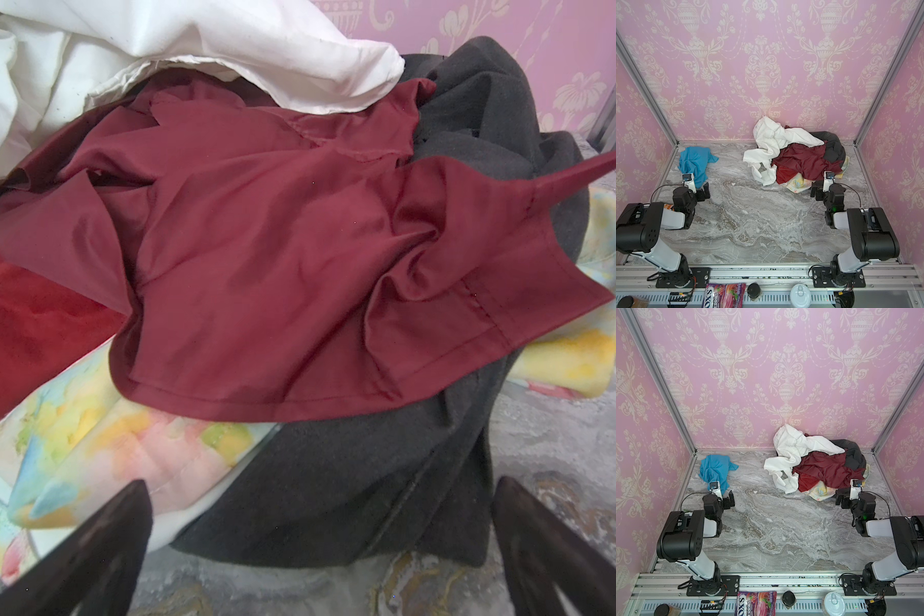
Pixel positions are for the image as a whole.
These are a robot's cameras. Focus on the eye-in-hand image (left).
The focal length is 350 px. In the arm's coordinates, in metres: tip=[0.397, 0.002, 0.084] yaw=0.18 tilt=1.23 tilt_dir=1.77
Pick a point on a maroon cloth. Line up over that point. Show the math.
Maroon cloth: at (276, 241)
Spot straight below the gripper: (318, 535)
Offset right in the picture ≈ -0.019 m
Offset up in the picture ≈ 0.110 m
Picture right, in the arm's axes = (cos(yaw), sin(yaw)) = (cos(0.18), sin(0.18)) = (0.984, 0.179)
Picture up, in the arm's axes = (-sin(yaw), cos(yaw)) = (-0.179, 0.984)
Move = offset right × picture right + offset up × picture up = -0.019 × (0.984, 0.179) + 0.110 × (-0.179, 0.984) = (-0.038, 0.105) m
New position = tip + move = (0.397, 0.002) + (-0.038, 0.105) = (0.359, 0.107) m
Distance to move = √((-0.038)² + 0.105²) = 0.112 m
Lined up to begin with (within 0.02 m)? 0.112 ≥ 0.02, so no
